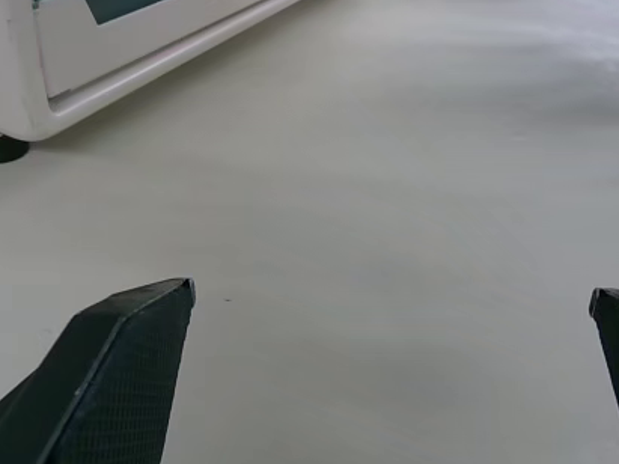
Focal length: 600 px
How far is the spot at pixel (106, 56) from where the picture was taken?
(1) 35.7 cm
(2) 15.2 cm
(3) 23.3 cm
(3)
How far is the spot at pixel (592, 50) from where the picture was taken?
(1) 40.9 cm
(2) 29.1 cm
(1)
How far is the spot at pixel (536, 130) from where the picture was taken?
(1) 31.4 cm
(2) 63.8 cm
(1)
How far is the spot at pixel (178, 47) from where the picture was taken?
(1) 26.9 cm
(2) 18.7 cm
(1)
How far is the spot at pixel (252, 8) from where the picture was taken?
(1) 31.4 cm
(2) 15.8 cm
(1)
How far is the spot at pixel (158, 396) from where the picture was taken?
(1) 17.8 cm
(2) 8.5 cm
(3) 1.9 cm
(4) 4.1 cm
(2)
